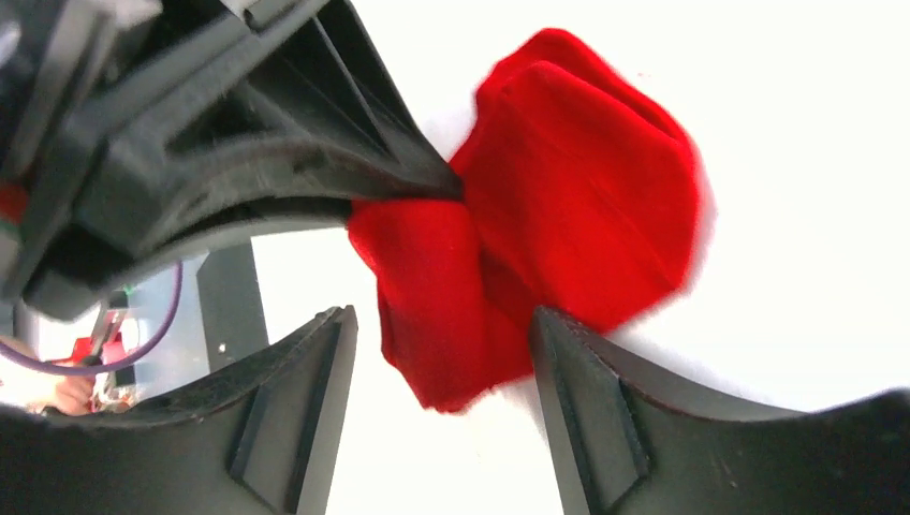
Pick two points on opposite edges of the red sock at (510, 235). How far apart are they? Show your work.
Real size: about 10.4 cm
Endpoints: (383, 332), (668, 116)
Size in pixels = sqrt((668 - 383)^2 + (332 - 116)^2) = 358 px
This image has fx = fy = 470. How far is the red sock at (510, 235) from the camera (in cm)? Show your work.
Distance from the camera = focal length * real size / size in pixels = 470 * 10.4 / 358 = 13.7 cm
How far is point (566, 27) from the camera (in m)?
0.147
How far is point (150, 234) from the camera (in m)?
0.074
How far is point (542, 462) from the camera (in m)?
0.157
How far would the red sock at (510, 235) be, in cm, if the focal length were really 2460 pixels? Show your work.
Distance from the camera = focal length * real size / size in pixels = 2460 * 10.4 / 358 = 71.5 cm
